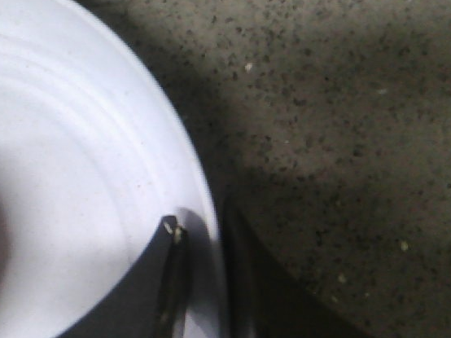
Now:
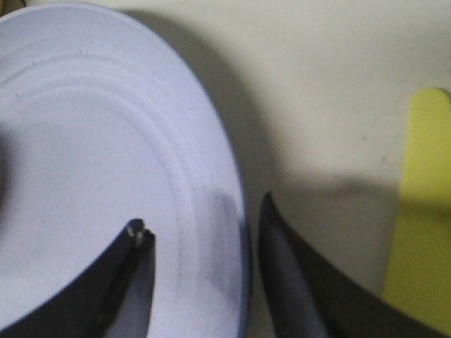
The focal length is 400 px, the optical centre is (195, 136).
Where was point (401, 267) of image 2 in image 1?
out of view
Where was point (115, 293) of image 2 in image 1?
on the gripper
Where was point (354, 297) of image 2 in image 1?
on the gripper
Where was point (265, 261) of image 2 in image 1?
on the gripper
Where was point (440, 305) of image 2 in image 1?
out of view
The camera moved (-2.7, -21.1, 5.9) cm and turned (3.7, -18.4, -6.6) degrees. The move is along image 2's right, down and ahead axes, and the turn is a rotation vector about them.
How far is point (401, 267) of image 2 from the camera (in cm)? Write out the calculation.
Same point in image 1: out of view, so can't triangulate
Depth by eye ≈ 12.0 cm
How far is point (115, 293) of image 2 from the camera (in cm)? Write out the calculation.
Same point in image 1: it moves with the camera, so can't triangulate
Depth by eye ≈ 7.8 cm
